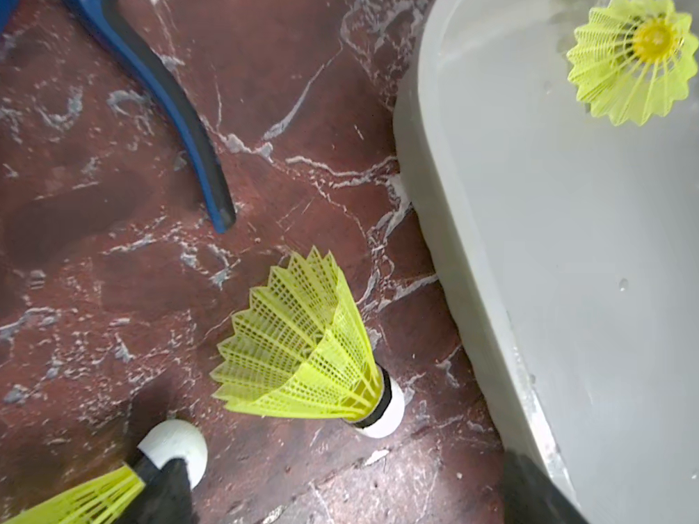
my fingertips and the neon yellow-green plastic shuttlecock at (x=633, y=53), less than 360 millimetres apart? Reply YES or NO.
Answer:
YES
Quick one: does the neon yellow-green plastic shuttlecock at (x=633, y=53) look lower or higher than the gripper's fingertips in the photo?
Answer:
higher
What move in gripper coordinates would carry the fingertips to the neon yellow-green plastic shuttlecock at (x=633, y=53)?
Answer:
right by 165 millimetres, up by 42 millimetres and forward by 215 millimetres
